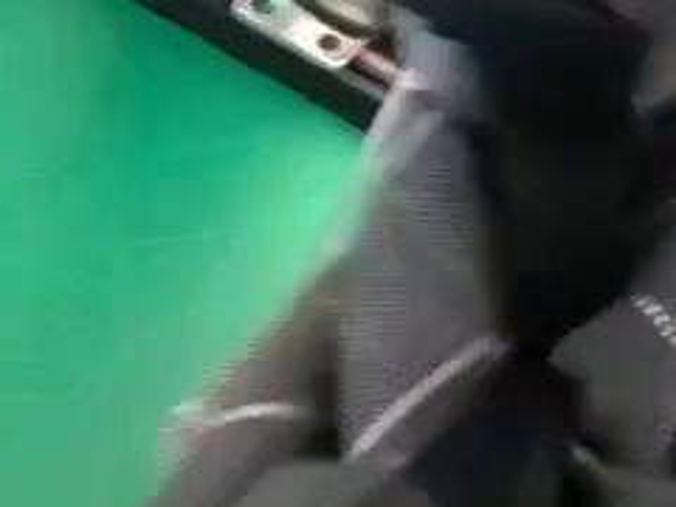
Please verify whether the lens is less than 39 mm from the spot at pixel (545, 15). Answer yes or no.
no
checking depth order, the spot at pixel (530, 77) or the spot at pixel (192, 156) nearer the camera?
spot at pixel (530, 77)
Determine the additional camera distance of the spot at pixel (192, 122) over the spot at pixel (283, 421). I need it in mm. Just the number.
274
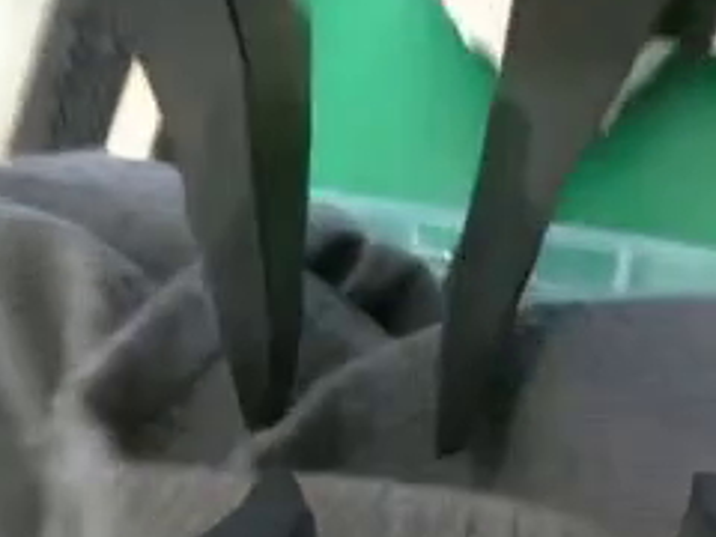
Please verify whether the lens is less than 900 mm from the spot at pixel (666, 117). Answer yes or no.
yes
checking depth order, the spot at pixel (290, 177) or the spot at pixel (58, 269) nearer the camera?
spot at pixel (290, 177)
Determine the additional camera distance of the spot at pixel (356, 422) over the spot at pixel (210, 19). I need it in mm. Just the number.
20
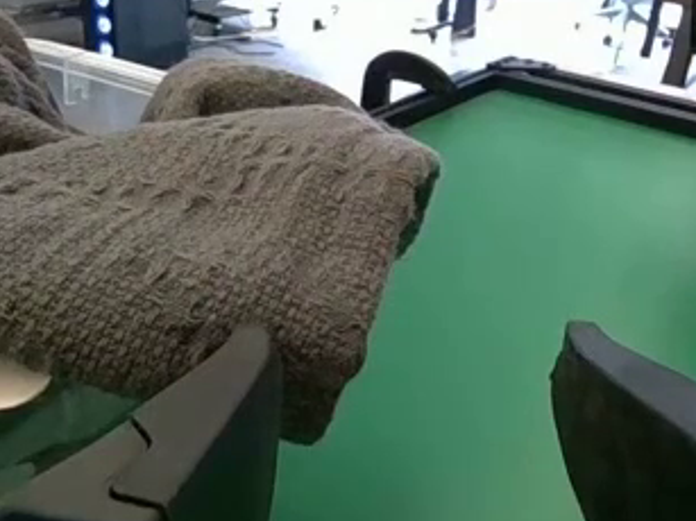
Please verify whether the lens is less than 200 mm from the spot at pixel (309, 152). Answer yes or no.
yes
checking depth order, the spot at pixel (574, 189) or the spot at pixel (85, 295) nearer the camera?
spot at pixel (85, 295)
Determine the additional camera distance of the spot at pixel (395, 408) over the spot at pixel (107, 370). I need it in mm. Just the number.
213
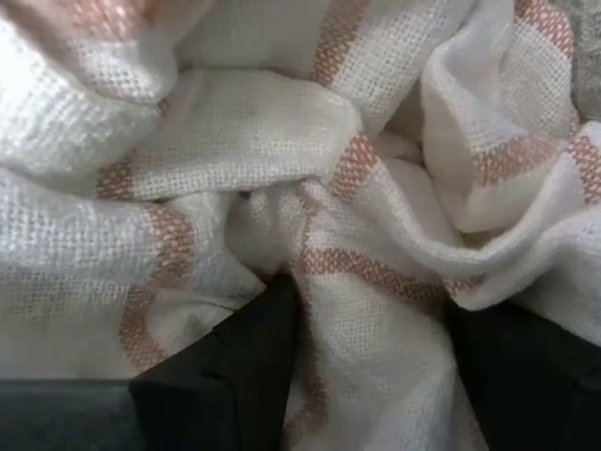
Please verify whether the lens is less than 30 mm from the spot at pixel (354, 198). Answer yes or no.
no
